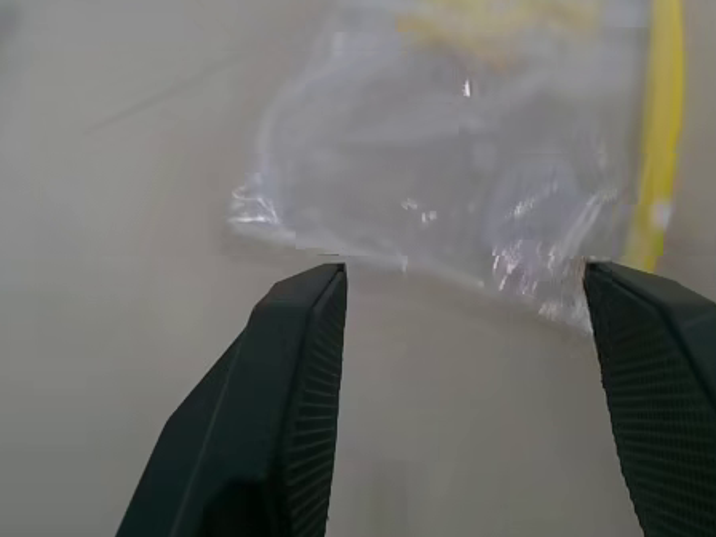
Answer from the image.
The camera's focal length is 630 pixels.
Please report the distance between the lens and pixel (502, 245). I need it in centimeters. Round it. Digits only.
19
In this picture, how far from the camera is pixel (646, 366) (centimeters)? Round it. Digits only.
8
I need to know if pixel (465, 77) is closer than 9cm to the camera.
No.
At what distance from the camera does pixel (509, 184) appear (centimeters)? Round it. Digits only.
20
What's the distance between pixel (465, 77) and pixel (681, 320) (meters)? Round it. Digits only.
0.17
